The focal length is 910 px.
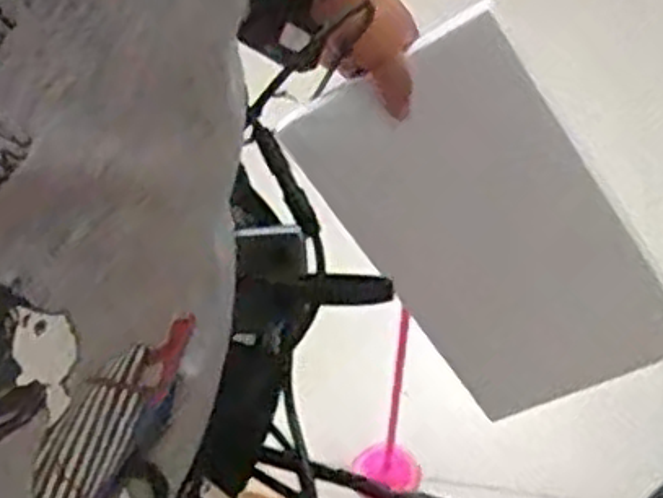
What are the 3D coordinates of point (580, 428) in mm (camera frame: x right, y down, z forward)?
(389, 278, 1431)

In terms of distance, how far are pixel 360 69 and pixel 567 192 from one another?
7.28 inches

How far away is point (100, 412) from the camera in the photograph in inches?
10.18

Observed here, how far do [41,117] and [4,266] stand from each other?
3.6 centimetres

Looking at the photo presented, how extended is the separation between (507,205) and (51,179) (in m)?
0.543

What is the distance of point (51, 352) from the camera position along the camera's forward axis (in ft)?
0.759

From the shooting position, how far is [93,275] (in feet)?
0.775

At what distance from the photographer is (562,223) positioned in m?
0.708

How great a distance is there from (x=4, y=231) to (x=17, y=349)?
0.029m

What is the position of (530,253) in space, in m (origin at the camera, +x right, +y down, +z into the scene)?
(0.161, 0.002, 0.735)

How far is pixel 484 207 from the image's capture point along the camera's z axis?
0.733 m

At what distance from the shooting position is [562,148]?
26.57 inches

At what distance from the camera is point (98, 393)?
0.253 metres

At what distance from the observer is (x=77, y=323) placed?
236 millimetres

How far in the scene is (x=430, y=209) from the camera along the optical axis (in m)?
0.753

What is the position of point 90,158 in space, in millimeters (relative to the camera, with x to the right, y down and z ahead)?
(-60, -23, 228)
